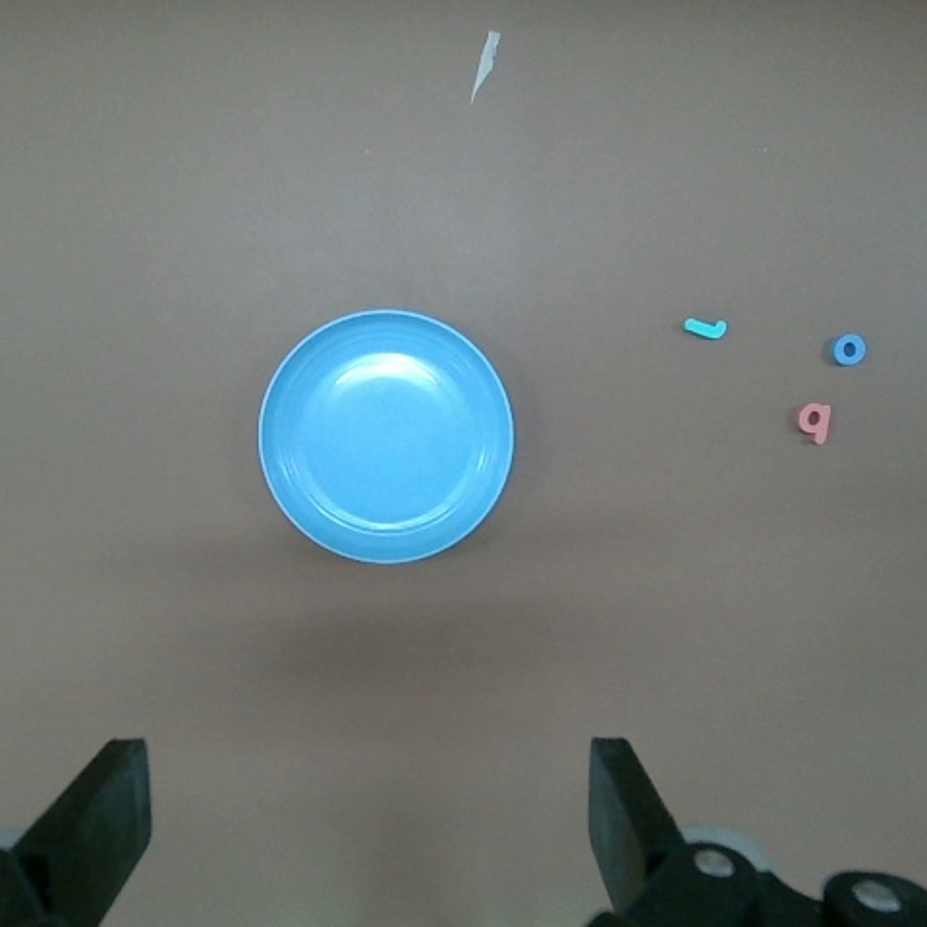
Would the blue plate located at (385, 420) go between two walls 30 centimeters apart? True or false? true
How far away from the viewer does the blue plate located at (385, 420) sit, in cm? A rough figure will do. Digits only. 60
